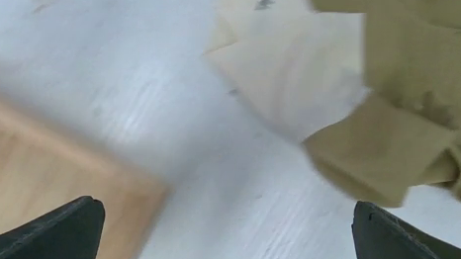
Operator: Which half, bottom or top, does the fabric located at (363, 46) occupy after the frame is given a three-quarter turn clockwise?
Robot: top
Operator: To slide the wooden tray located at (5, 169) toward the centre of the photo, which side of it should you push on, left or right?
Robot: left
